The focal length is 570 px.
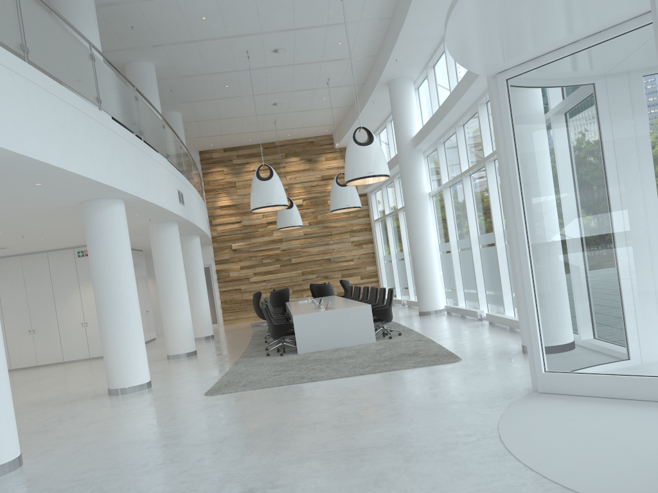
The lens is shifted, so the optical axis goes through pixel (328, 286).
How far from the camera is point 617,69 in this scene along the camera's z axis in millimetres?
4709

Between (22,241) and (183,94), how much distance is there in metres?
5.62

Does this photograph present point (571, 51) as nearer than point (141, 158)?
Yes

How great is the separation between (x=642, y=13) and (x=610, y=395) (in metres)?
3.16

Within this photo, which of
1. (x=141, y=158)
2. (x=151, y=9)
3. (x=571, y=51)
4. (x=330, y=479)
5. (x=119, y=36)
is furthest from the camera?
(x=119, y=36)

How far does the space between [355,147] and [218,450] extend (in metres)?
7.03

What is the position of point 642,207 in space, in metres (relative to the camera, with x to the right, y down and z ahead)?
(2.58, -0.65, 4.69)

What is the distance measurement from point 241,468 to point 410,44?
10.7 metres

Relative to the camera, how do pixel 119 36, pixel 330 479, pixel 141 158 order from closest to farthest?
pixel 330 479, pixel 141 158, pixel 119 36

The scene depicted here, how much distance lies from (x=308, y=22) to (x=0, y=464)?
398 inches

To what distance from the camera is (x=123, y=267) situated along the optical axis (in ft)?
29.6

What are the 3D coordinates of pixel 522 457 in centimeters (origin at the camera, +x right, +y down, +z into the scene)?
(133, 118, 393)

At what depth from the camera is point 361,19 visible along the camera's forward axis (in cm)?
1214

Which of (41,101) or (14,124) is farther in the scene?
(41,101)

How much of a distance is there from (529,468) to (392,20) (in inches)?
432

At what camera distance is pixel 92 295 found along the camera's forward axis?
15.4 m

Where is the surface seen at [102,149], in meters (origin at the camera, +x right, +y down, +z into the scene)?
(-3.17, -1.92, 7.98)

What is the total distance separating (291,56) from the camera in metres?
13.7

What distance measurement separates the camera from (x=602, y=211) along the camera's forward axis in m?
4.94

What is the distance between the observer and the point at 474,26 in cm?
426

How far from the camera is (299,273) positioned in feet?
71.9

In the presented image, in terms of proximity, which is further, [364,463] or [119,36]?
[119,36]

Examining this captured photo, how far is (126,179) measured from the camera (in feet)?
28.9
